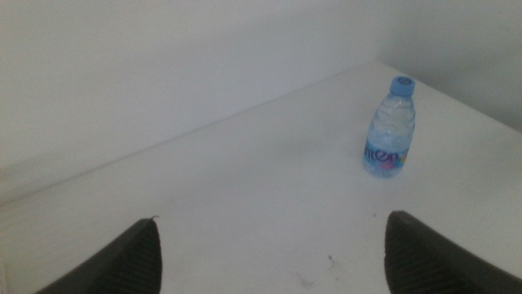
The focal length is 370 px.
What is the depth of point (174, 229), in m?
0.53
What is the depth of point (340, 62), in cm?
83.5
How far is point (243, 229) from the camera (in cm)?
52.9
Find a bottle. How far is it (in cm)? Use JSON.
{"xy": [392, 126], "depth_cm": 52.9}
